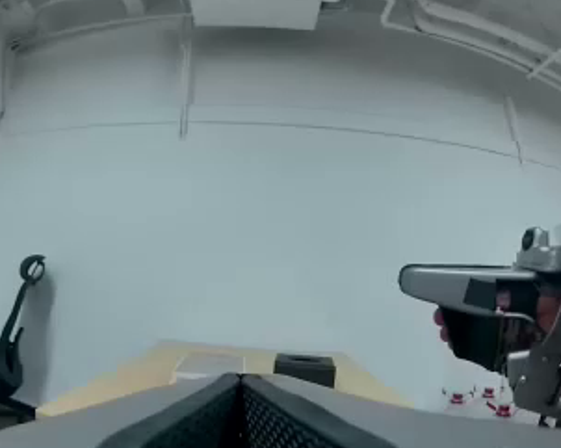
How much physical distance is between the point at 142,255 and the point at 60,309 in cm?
67.2

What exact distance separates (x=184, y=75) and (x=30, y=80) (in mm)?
1474

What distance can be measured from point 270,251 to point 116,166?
45.01 inches

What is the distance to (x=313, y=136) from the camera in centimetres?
178.2

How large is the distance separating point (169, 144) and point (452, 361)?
7.481 ft

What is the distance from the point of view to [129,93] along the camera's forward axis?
5.689 feet

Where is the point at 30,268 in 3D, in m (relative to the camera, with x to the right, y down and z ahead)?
(-1.488, 0.260, 1.274)

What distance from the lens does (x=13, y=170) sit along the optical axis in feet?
5.017

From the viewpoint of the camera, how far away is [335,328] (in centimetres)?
154.8

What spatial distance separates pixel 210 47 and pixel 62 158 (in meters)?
1.365

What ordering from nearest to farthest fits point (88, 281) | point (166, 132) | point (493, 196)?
point (88, 281)
point (166, 132)
point (493, 196)

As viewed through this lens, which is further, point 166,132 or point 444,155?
point 444,155

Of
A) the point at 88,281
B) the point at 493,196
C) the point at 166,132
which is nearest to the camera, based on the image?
the point at 88,281

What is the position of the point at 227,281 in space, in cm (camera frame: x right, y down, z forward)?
(-29.6, 32.7, 154.0)

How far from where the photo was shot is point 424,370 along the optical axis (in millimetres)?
1543

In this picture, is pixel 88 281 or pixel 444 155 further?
pixel 444 155

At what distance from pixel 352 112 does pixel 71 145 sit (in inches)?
77.53

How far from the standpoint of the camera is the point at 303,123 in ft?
5.893

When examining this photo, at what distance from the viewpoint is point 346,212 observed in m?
1.694

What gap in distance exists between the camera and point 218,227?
159.9 centimetres

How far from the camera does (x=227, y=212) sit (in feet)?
5.325

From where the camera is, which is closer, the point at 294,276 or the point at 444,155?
the point at 294,276

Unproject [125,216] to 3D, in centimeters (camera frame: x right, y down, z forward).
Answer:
(-94.8, -5.3, 155.5)
